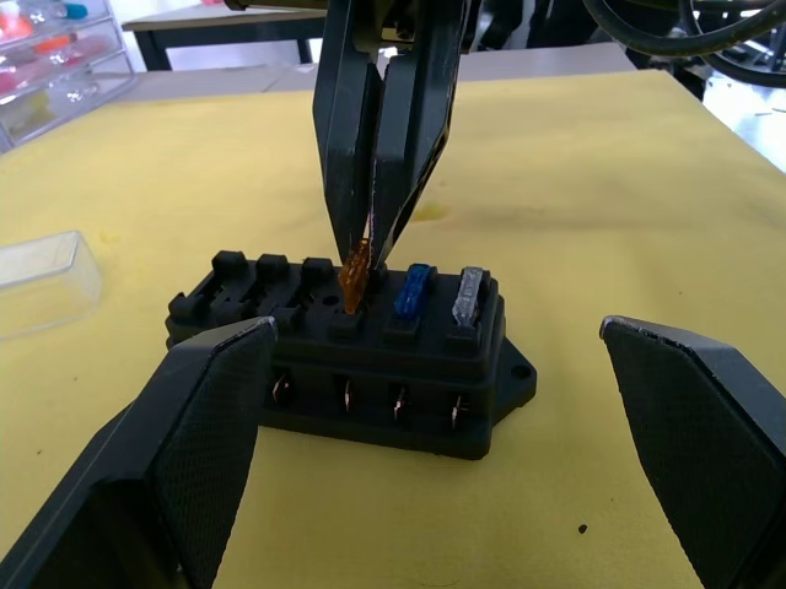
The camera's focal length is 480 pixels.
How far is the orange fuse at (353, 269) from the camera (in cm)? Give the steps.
Real span ≈ 1.9 cm
Endpoints: (348, 313), (357, 243)
Span in the image = √((357 - 348)² + (313 - 243)²) = 71 px
Distance = focal length · real span / span in the image = 480 · 1.9 / 71 = 12.8 cm
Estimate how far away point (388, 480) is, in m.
0.123
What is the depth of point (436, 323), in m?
0.125
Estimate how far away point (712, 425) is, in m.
0.067
